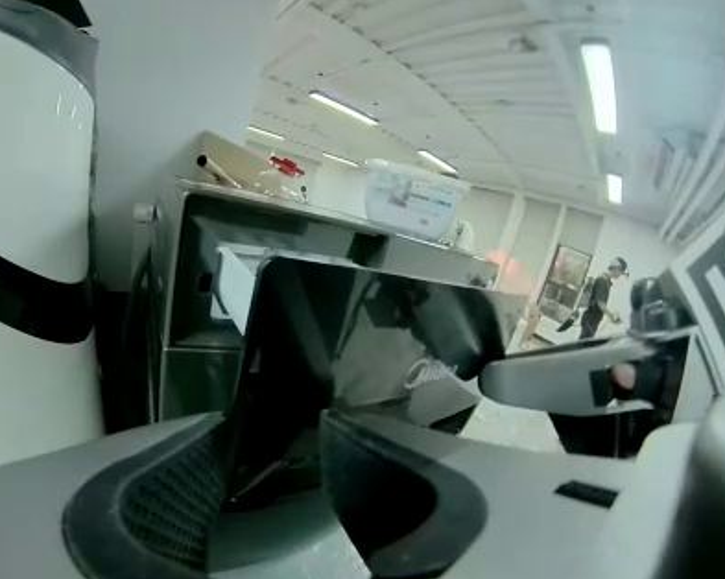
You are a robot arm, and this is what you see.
Q1. What's the distance from my viewpoint to the spot at (522, 419)? Roughly is fine. Use a full sentence.
A1. In this image, the depth of the spot at (522, 419) is roughly 2.32 m.

Q2. which of the spot at (216, 104) and the spot at (65, 141) does the camera see from farther away
Use a full sentence.
A2. Of the spot at (216, 104) and the spot at (65, 141), the one farther from the camera is the spot at (216, 104).

Q3. Estimate depth: the spot at (261, 50). Roughly is fine. Use a full sentence.
A3. Looking through the camera, the spot at (261, 50) is about 1.26 m away.

Q4. Find the distance between the spot at (185, 301) and the camera. Roughly is fine. Use a full sentence.
A4. Relative to the camera, the spot at (185, 301) sits at a depth of 0.20 m.

